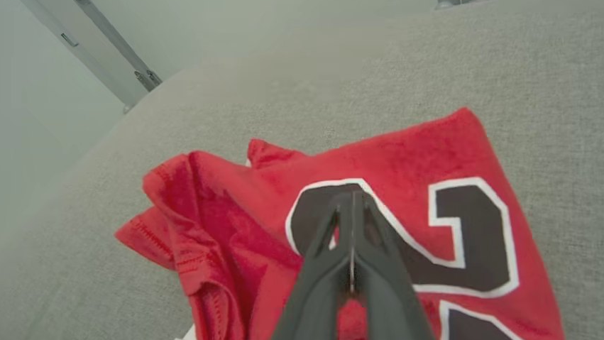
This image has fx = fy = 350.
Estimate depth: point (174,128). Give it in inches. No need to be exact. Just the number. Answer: 17
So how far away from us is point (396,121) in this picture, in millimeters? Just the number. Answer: 244
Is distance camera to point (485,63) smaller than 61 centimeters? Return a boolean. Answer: True
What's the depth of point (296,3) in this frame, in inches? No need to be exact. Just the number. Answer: 31
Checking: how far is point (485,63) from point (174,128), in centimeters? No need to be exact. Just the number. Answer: 33
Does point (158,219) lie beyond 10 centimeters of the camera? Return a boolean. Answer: True
